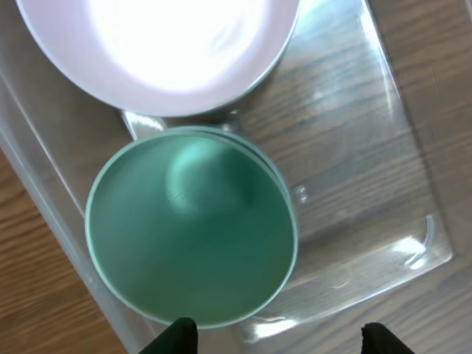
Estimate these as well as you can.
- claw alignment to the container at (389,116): right 6.8 cm, then up 1.4 cm
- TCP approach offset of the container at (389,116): 16.7 cm
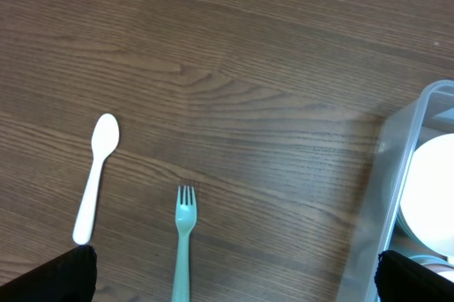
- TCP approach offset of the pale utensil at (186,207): 20.8 cm
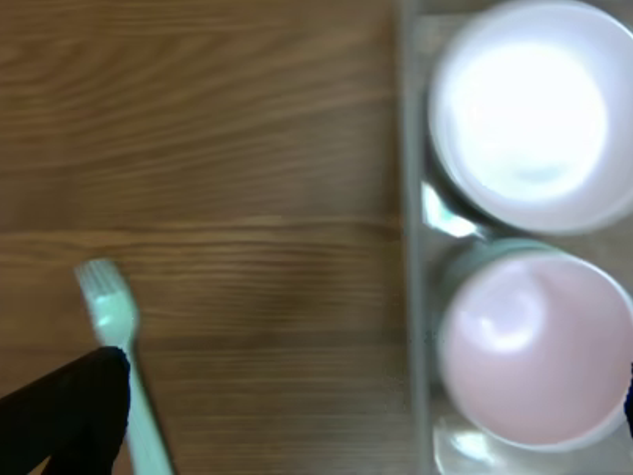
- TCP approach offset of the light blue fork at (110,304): 18.2 cm
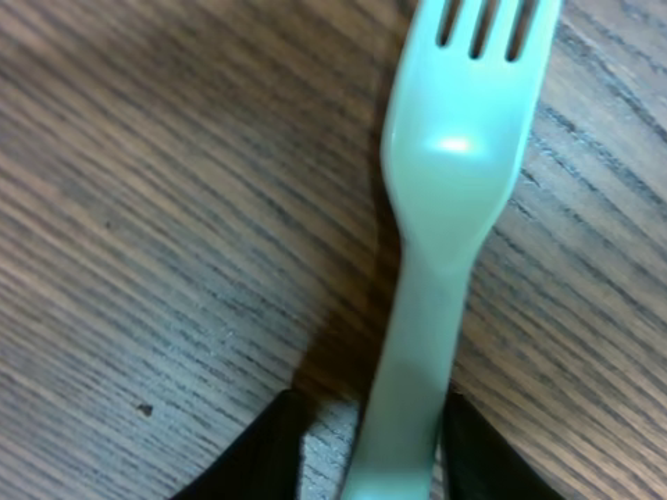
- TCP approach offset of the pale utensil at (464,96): 1.3 cm
